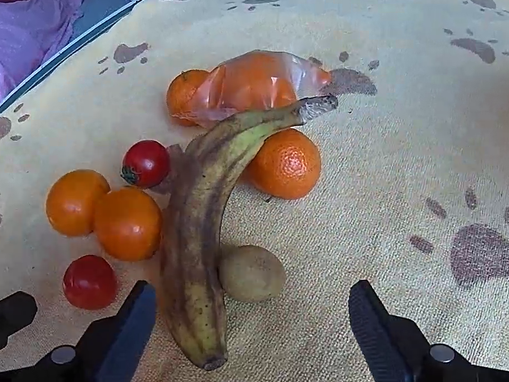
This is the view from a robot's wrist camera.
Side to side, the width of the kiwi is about 3.0 centimetres.
